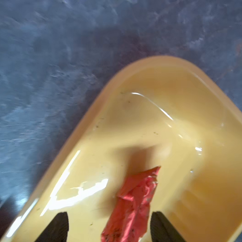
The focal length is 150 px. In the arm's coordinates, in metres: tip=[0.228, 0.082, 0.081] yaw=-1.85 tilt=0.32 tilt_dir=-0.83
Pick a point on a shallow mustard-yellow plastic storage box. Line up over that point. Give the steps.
Shallow mustard-yellow plastic storage box: pixel (223, 133)
Spot straight below the gripper: (96, 170)
Offset right in the picture: about 0.112 m
Offset up in the picture: about 0.042 m
Picture right, in the arm's axes = (cos(yaw), sin(yaw)) = (cos(-1.85), sin(-1.85)) = (-0.276, -0.961)
Picture up, in the arm's axes = (-sin(yaw), cos(yaw)) = (0.961, -0.276)
Move = offset right * picture right + offset up * picture up = 0.112 * (-0.276, -0.961) + 0.042 * (0.961, -0.276) = (0.009, -0.119) m
Target = tip + move = (0.228, 0.082) + (0.009, -0.119) = (0.237, -0.037) m
Distance to move = sqrt(0.009^2 + (-0.119)^2) = 0.119 m
Lined up already (within 0.02 m)? 0.119 >= 0.02, so no
